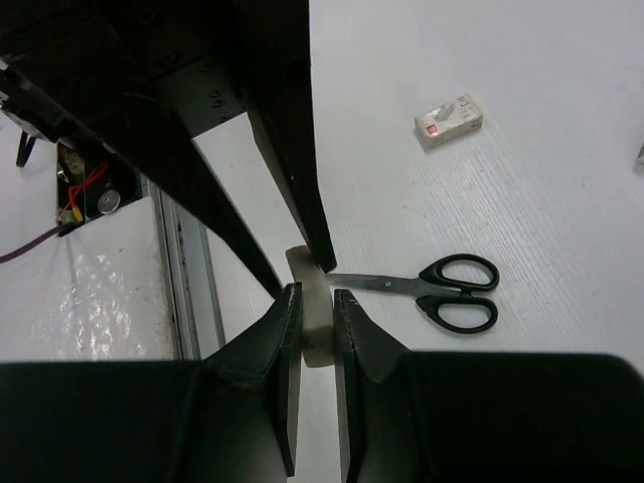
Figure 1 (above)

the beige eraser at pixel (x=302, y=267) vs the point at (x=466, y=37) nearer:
the beige eraser at pixel (x=302, y=267)
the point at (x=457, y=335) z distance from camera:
30.7 cm
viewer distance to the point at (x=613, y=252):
30.0 cm
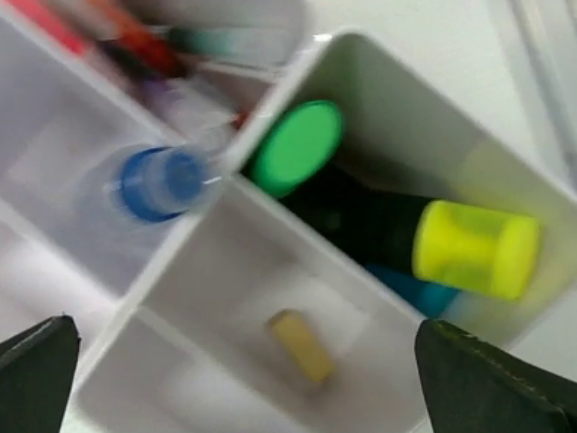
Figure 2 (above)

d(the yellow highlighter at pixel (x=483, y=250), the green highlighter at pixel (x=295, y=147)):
6.8 cm
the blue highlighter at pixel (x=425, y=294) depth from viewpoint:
20.1 cm
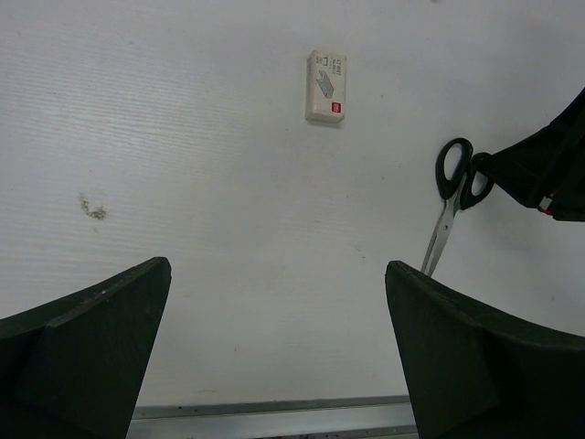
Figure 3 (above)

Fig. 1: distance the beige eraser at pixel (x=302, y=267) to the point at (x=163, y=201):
32.9 cm
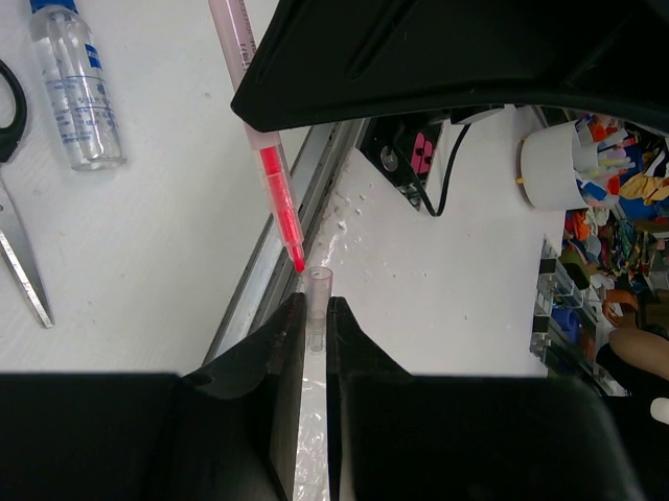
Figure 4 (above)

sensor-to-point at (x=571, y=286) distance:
80.9 cm
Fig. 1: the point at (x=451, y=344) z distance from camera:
30.6 cm
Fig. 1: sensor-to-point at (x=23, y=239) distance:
47.7 cm
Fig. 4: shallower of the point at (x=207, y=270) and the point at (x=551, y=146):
the point at (x=207, y=270)
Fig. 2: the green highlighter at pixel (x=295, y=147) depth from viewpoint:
15.6 cm
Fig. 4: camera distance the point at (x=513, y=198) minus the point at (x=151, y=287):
42.8 cm
